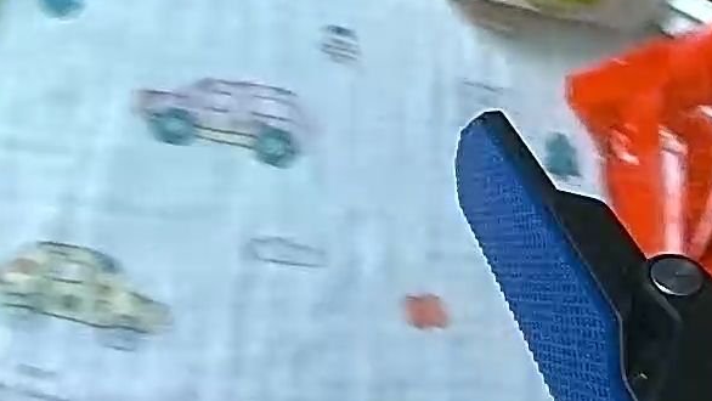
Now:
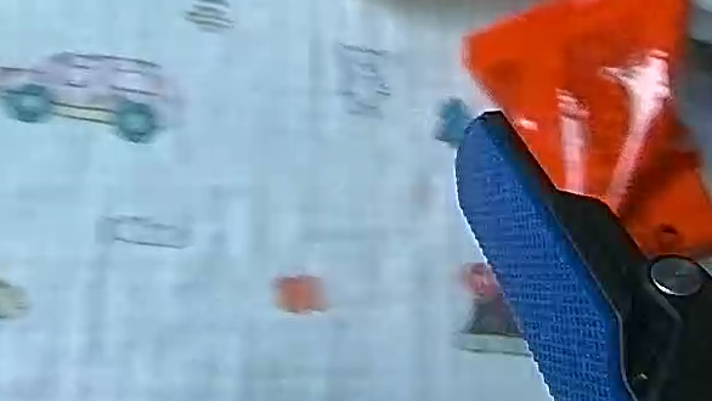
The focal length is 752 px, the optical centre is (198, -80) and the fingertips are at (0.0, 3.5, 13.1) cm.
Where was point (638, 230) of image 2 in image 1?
out of view
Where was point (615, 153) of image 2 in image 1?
[709, 186]
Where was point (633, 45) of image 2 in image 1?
out of view
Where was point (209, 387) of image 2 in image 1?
[341, 399]
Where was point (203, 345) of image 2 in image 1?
[336, 360]
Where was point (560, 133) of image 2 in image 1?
[661, 166]
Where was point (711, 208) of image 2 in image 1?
out of view
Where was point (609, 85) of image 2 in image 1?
[703, 124]
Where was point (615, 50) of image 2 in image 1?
[706, 92]
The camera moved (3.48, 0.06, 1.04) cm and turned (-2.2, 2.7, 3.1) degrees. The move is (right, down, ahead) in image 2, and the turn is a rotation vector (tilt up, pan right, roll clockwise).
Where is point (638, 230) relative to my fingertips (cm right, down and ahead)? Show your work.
Match in image 1: out of view, so can't triangulate
Depth by eye ≈ 17.0 cm
Right of the camera ≈ 12.3 cm
Down from the camera ≈ 8.6 cm
Offset = (right, down, depth) − fingertips = (12.3, 8.6, 17.0) − (0.0, 3.5, 13.1) = (12.3, 5.1, 3.9) cm
Would the fingertips close on that exact spot? no
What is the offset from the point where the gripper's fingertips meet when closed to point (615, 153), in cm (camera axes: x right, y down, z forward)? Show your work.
Match in image 1: (709, 186)
Lens distortion: too large to triangulate
Depth by eye ≈ 18.1 cm
Right of the camera ≈ 11.8 cm
Down from the camera ≈ 6.6 cm
Offset = (right, down, depth) − fingertips = (11.8, 6.6, 18.1) − (0.0, 3.5, 13.1) = (11.8, 3.1, 5.0) cm
Would the fingertips close on that exact spot? no
